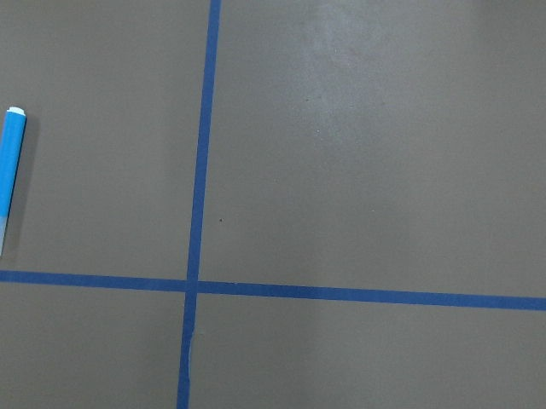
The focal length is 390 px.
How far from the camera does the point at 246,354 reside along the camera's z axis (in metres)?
0.33

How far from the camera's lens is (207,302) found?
0.33 meters

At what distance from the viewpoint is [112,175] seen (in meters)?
0.35

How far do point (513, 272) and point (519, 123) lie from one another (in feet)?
0.42

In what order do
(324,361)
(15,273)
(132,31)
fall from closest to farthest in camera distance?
1. (324,361)
2. (15,273)
3. (132,31)

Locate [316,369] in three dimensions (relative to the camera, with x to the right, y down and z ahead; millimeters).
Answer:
(36, 136, 320)

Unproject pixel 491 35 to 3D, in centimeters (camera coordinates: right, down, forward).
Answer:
(19.4, -14.9, 34.7)

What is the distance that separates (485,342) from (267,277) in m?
0.18

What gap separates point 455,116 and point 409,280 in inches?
5.80

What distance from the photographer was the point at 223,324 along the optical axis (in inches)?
12.94

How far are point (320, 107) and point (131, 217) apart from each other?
0.629 ft

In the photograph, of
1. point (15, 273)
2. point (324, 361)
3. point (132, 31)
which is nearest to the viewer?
point (324, 361)

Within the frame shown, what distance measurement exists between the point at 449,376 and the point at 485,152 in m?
0.19

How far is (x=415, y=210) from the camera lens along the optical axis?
33.2 centimetres

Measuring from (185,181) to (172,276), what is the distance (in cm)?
8.2

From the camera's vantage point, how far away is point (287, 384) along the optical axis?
32.0 cm

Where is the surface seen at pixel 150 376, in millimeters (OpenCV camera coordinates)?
(-102, 144, 326)

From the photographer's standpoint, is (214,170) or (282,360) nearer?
(282,360)

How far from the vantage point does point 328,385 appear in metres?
0.32

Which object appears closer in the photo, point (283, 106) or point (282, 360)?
point (282, 360)

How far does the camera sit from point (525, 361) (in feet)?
1.03

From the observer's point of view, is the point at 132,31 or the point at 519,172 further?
the point at 132,31

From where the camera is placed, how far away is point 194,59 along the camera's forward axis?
36.0 centimetres
